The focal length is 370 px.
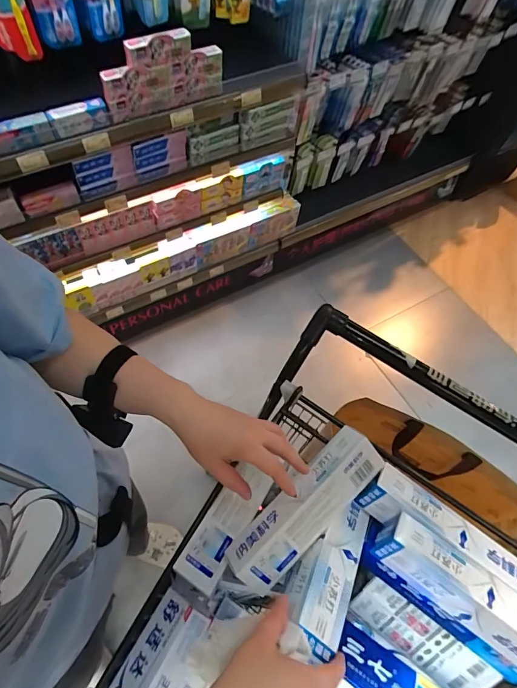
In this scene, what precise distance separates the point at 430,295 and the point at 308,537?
6.106ft

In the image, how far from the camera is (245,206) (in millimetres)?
1493

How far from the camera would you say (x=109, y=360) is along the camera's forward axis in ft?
1.32

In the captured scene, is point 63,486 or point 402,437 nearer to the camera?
point 63,486

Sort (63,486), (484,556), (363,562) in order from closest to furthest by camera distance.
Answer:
1. (63,486)
2. (484,556)
3. (363,562)

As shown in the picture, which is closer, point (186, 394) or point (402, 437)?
point (186, 394)

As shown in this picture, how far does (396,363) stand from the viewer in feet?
1.69

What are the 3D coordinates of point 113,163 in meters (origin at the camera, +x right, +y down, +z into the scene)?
(-0.413, -0.508, 1.021)

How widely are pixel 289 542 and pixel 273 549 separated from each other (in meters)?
0.02

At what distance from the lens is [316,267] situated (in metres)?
2.16

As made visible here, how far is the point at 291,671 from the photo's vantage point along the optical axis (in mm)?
356

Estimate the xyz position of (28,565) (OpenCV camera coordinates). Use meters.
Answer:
(-0.190, 0.183, 0.290)

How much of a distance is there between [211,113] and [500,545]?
1175 millimetres

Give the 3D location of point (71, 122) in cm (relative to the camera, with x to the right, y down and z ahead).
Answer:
(-46.4, -54.8, 88.4)

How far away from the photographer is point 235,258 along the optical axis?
5.447 ft

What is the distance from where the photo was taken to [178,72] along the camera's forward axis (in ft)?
3.06

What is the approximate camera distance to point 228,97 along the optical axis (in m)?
1.07

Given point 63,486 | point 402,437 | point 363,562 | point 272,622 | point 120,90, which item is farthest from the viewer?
point 120,90

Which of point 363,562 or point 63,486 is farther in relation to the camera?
point 363,562

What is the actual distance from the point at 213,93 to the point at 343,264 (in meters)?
1.30

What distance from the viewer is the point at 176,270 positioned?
4.941 feet

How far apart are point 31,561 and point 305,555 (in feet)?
1.00

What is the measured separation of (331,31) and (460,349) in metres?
1.51
